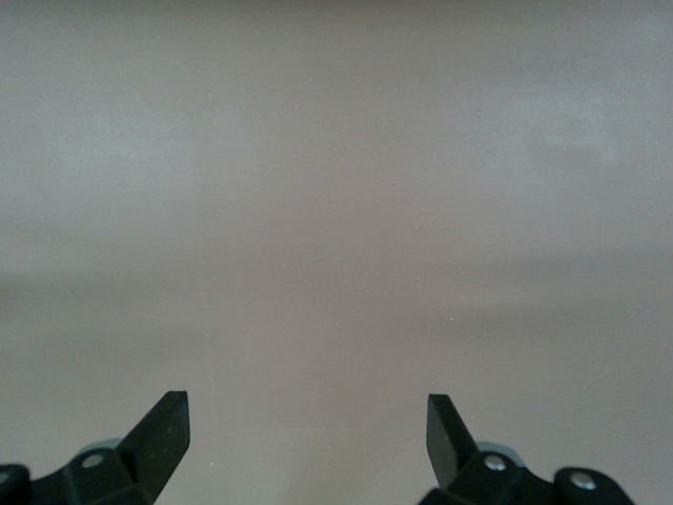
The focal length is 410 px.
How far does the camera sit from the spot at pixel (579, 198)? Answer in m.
Around 0.558 metres.
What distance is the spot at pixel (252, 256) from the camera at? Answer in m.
Around 0.569 metres.
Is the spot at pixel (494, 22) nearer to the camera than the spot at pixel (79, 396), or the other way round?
The spot at pixel (494, 22).
